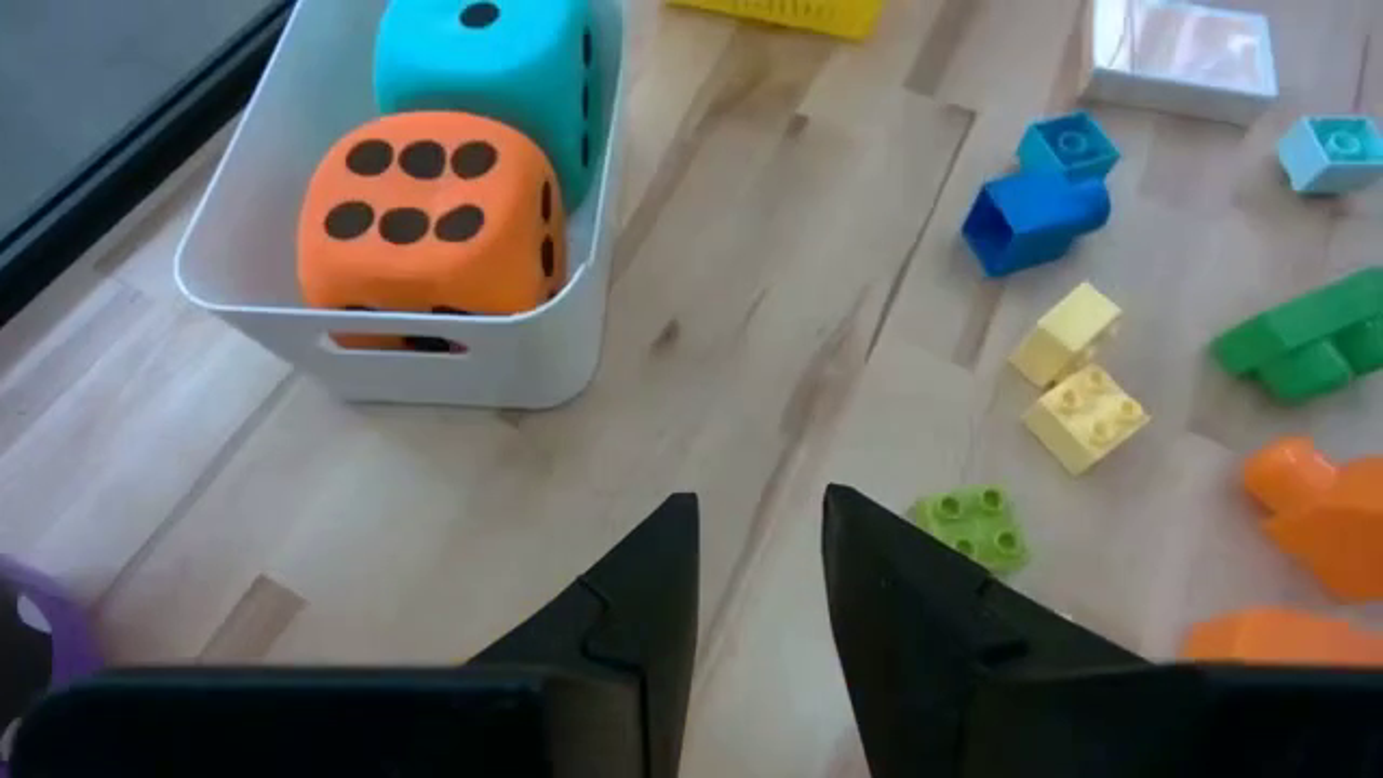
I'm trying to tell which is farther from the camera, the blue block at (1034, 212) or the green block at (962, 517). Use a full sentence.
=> Comparing the green block at (962, 517) and the blue block at (1034, 212), the more distant object is the blue block.
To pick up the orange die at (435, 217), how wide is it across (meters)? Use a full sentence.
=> The physical width of the orange die at (435, 217) comes out to 0.093 metres.
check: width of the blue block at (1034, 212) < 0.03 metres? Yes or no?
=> No.
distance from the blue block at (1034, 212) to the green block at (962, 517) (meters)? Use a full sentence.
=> As the crow flies, the blue block at (1034, 212) to the green block at (962, 517) is 0.141 metres.
